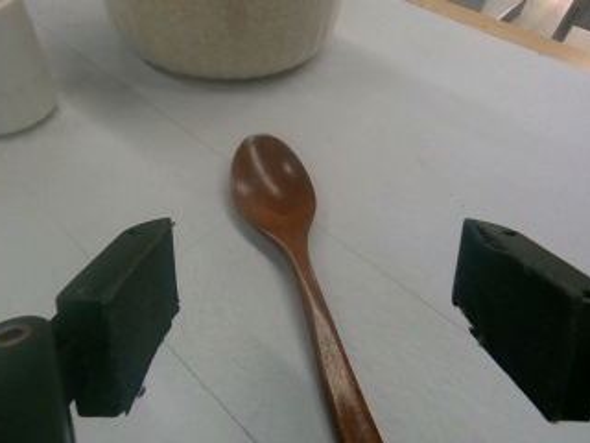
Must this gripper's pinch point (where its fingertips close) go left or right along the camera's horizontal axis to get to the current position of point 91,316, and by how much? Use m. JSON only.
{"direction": "left", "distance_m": 0.037}

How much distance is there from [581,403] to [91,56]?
0.339 meters

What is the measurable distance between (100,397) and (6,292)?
13.5 cm

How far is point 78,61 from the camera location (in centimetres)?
28.7

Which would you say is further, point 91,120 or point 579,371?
point 91,120

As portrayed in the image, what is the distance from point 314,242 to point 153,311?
12.5cm

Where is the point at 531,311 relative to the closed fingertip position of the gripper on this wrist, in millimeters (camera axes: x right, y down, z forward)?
(39, 10, -37)

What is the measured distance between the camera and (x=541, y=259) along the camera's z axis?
78 mm

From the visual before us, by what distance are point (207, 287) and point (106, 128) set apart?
0.434ft

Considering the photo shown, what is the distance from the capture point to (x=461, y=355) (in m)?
0.169

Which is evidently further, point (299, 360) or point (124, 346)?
point (299, 360)

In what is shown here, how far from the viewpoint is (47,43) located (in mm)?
302

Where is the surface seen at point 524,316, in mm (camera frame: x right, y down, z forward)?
(43, 18, 77)

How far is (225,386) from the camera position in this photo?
15.1 cm

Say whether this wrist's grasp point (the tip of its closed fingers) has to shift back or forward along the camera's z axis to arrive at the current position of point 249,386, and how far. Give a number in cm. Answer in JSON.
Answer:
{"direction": "forward", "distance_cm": 3.9}

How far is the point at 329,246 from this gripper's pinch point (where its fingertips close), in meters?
0.087

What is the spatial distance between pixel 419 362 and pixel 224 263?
95mm

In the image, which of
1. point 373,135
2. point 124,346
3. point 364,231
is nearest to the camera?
point 124,346

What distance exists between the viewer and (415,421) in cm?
15.0

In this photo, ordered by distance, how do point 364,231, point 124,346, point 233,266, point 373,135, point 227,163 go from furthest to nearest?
point 373,135, point 227,163, point 364,231, point 233,266, point 124,346

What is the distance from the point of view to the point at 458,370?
0.541 feet

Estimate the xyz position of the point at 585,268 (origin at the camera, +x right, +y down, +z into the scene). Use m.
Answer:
(0.145, 0.024, 0.205)

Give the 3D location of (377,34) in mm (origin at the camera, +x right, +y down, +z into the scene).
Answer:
(73, -166, 357)

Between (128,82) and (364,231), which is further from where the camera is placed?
(128,82)

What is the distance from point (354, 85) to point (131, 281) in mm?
263

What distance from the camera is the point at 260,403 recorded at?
5.85 inches

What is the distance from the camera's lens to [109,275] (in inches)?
2.74
